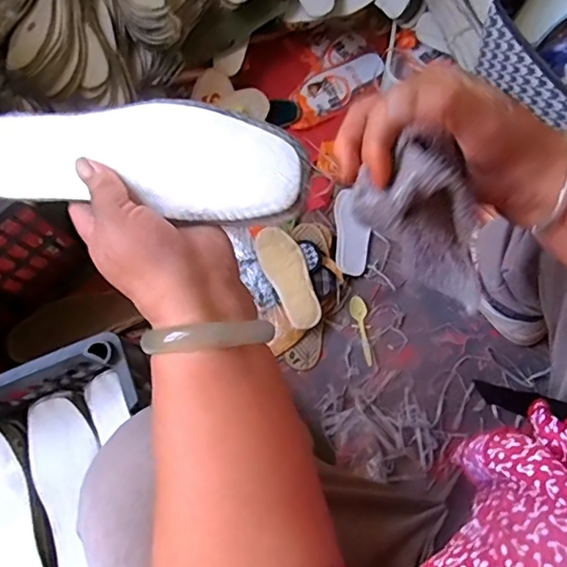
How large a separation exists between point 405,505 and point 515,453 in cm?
14.8

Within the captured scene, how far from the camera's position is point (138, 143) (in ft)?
1.09

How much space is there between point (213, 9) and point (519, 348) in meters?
0.74

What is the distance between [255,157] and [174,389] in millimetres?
141

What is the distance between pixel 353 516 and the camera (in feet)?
1.25

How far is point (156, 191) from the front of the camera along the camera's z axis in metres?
0.33

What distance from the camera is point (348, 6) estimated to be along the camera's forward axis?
86.7 cm

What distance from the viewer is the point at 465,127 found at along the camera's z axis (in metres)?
0.25

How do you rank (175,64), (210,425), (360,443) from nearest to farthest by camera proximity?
(210,425) < (360,443) < (175,64)

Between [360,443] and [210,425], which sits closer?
[210,425]

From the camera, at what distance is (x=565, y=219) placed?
0.30 m

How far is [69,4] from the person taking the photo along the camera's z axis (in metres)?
0.77

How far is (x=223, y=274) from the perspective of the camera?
1.048 ft

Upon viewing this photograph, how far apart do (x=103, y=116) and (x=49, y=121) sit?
3.9 cm

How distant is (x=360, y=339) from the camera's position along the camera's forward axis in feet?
2.67

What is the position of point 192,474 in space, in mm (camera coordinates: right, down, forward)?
(-45, 95, 275)

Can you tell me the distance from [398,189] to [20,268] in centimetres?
63.2

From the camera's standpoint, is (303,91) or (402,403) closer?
(402,403)

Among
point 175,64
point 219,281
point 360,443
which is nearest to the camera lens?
point 219,281

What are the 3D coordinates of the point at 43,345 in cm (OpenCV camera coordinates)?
(-35.9, 9.3, 84.3)

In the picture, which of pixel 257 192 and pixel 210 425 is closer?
pixel 210 425

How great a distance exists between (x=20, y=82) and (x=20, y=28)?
7.2 cm

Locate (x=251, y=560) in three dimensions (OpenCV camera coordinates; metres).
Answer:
(-0.015, 0.133, 0.262)
